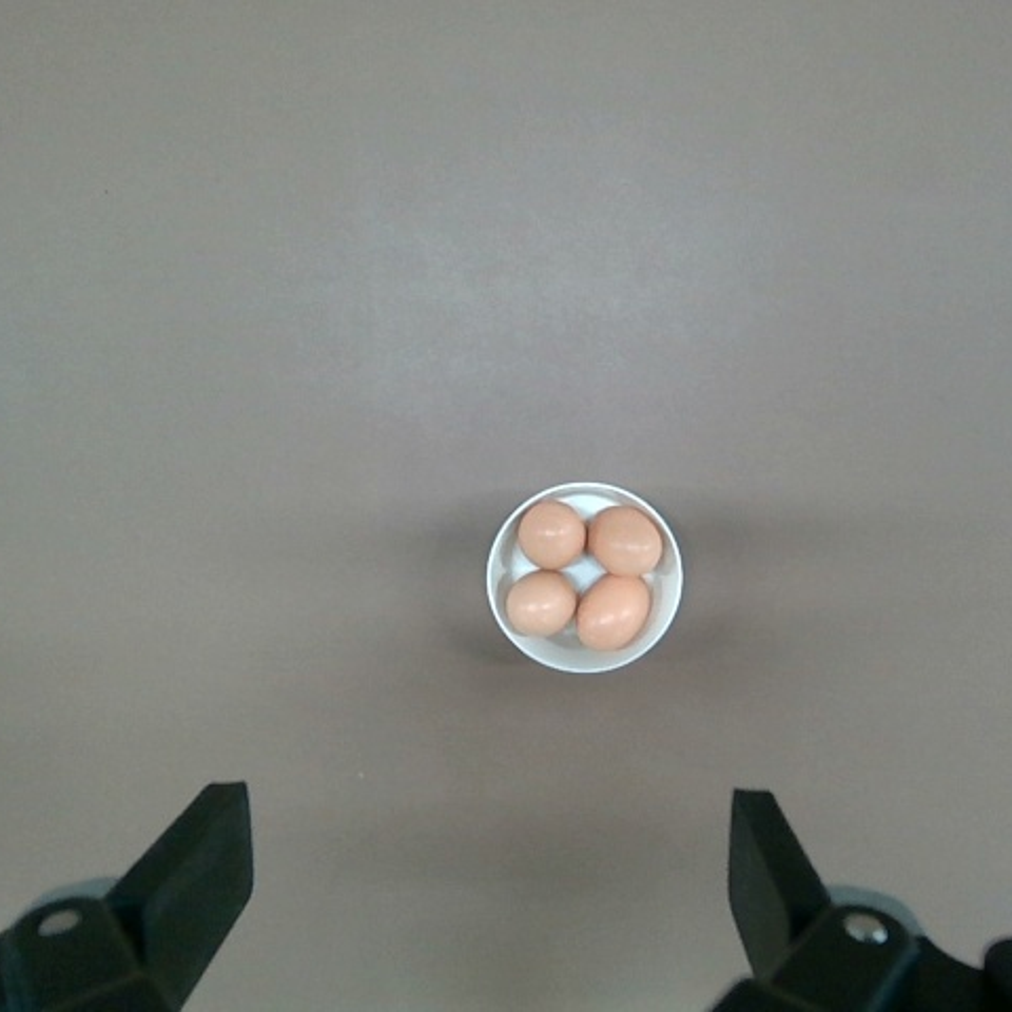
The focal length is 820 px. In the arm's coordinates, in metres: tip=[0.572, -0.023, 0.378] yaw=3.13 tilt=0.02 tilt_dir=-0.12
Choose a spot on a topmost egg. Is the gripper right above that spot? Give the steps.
Topmost egg: pixel (553, 532)
Where the gripper would land: (537, 546)
Error right in the image ≈ 0.010 m
Error up in the image ≈ 0.008 m
Image right, in the arm's axes = (cos(yaw), sin(yaw)) = (cos(3.13), sin(3.13)) = (-1.000, 0.012)
Image up, in the arm's axes = (-sin(yaw), cos(yaw)) = (-0.012, -1.000)
Move = error right · image right + error up · image up = 0.010 · (-1.000, 0.012) + 0.008 · (-0.012, -1.000) = (-0.010, -0.008) m
New position = tip + move = (0.572, -0.023) + (-0.010, -0.008) = (0.562, -0.031) m
Distance to move = √((-0.010)² + (-0.008)²) = 0.013 m
Lined up (within 0.02 m)? 0.013 < 0.02, so yes
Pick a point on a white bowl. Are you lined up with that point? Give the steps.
White bowl: pixel (557, 652)
Where the gripper would land: (537, 546)
Error right in the image ≈ 0.012 m
Error up in the image ≈ -0.072 m
Image right, in the arm's axes = (cos(yaw), sin(yaw)) = (cos(3.13), sin(3.13)) = (-1.000, 0.012)
Image up, in the arm's axes = (-sin(yaw), cos(yaw)) = (-0.012, -1.000)
Move = error right · image right + error up · image up = 0.012 · (-1.000, 0.012) + (-0.072) · (-0.012, -1.000) = (-0.011, 0.072) m
New position = tip + move = (0.572, -0.023) + (-0.011, 0.072) = (0.561, 0.049) m
Distance to move = √((-0.011)² + 0.072²) = 0.073 m
Lined up (within 0.02 m)? 0.073 ≥ 0.02, so no
